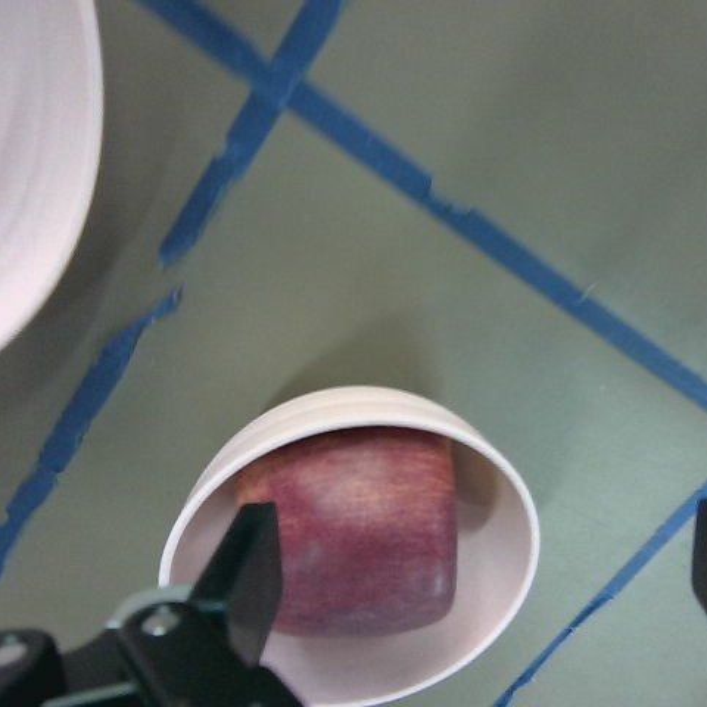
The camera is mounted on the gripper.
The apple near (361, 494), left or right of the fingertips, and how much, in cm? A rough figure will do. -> 3 centimetres to the left
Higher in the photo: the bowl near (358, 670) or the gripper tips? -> the gripper tips
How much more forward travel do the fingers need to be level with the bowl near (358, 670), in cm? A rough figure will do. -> 7 centimetres
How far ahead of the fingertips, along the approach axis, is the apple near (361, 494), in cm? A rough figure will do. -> 3 centimetres
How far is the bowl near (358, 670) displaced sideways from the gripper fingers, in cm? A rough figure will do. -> 4 centimetres to the left
